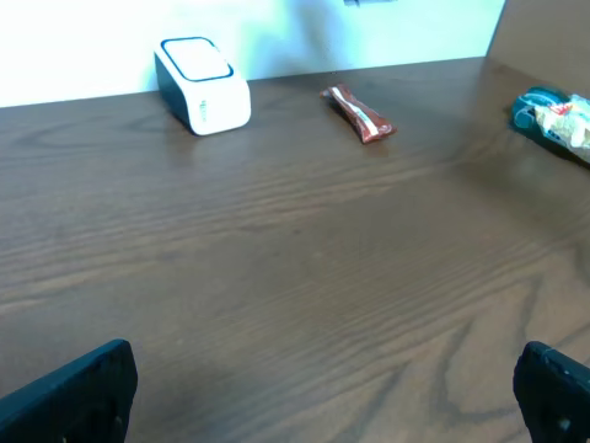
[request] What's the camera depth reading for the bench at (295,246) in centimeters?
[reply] 38.5 centimetres
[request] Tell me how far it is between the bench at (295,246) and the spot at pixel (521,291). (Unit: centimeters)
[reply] 22.2 centimetres
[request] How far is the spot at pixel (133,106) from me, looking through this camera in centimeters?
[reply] 56.7 centimetres
